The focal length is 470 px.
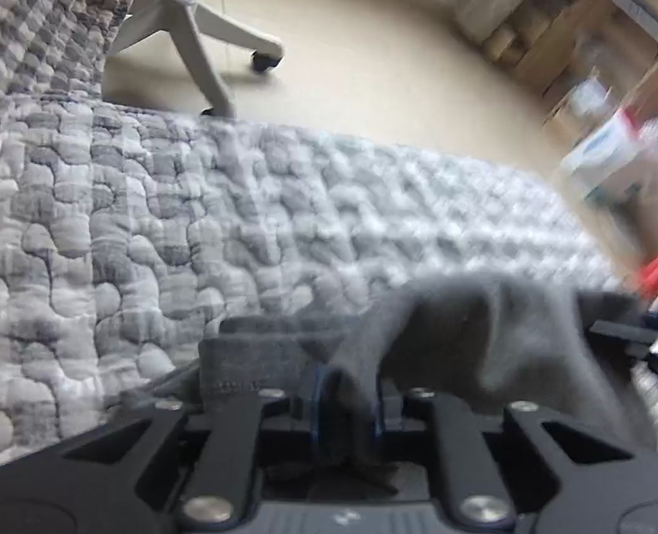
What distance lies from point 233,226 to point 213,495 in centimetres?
17.6

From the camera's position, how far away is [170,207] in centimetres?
21.7

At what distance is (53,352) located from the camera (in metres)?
0.150

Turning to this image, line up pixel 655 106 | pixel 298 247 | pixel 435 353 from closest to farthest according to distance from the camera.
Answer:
pixel 435 353
pixel 298 247
pixel 655 106

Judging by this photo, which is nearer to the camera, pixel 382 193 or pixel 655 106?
pixel 382 193

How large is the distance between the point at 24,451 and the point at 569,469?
156 mm

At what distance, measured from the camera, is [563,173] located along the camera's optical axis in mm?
1758

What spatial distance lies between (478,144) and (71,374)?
4.995 ft

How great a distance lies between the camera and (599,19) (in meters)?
1.897

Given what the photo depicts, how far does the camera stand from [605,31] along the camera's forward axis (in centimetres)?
193.2

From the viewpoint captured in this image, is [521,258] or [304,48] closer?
[521,258]

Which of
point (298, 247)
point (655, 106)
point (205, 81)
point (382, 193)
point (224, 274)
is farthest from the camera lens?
point (655, 106)

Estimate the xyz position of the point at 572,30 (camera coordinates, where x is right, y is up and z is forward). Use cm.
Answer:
(122.9, 120.2, 194.7)

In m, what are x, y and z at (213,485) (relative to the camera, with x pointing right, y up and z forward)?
(-0.018, -0.034, 0.066)

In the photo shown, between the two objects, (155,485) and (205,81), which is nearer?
(155,485)

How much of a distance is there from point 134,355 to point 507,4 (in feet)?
7.876

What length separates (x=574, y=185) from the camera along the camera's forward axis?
1738 millimetres

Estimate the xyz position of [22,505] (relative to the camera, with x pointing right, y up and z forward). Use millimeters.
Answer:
(-47, -36, 54)

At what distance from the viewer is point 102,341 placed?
16.4 cm

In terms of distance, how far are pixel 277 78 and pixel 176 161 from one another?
97.6 centimetres

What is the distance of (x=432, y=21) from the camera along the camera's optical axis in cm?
209.3

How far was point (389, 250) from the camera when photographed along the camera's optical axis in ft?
0.907

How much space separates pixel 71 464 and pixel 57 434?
0.088 metres
